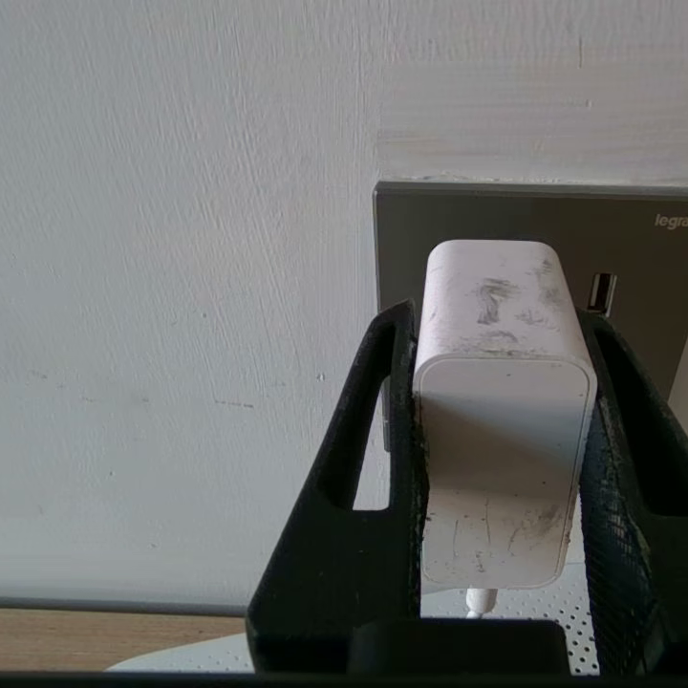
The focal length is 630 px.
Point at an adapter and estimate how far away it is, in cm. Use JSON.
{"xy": [499, 419], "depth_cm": 10.1}
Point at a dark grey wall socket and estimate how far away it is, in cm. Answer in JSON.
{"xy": [649, 258], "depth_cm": 16.3}
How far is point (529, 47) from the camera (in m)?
0.144
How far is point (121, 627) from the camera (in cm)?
26.1
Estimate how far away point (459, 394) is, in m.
0.098
